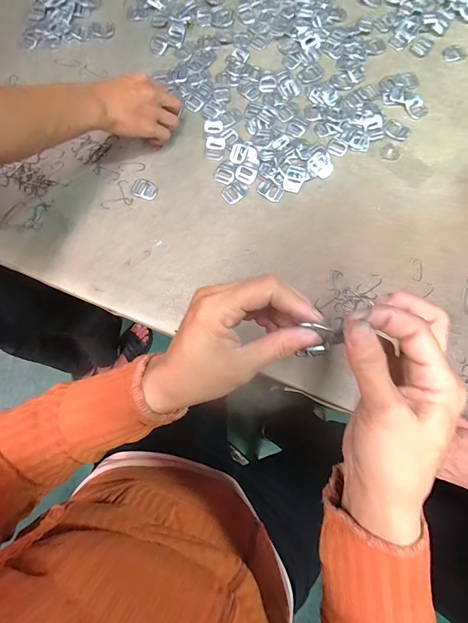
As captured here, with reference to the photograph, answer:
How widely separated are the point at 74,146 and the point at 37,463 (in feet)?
1.488

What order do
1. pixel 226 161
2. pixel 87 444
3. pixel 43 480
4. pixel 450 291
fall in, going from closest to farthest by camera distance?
pixel 87 444
pixel 43 480
pixel 450 291
pixel 226 161

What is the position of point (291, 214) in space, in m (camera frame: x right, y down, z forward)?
(0.086, -0.145, 0.468)

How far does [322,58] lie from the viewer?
532 millimetres

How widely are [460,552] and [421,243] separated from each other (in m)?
0.566

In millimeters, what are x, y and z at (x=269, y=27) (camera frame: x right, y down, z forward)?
(63, -499, 549)

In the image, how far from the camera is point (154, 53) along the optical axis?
1.753 ft

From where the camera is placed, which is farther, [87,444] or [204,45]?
[204,45]

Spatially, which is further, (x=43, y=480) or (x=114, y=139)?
(x=114, y=139)

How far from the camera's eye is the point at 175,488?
36.3 centimetres

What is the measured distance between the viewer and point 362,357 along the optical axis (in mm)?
182

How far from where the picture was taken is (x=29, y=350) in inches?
33.95

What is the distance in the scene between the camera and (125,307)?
1.434 feet

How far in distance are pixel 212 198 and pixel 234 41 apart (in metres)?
0.306

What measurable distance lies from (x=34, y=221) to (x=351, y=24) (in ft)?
2.049

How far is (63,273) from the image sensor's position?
0.435 metres

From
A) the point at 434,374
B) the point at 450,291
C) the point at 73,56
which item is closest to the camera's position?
the point at 434,374

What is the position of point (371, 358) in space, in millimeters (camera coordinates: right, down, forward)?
(79, 27, 181)

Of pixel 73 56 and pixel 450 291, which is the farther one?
pixel 73 56

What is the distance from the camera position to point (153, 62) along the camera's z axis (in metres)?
0.528

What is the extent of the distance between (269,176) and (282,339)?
35.3 centimetres

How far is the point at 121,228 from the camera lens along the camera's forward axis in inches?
17.89

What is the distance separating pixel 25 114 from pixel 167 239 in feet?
0.672
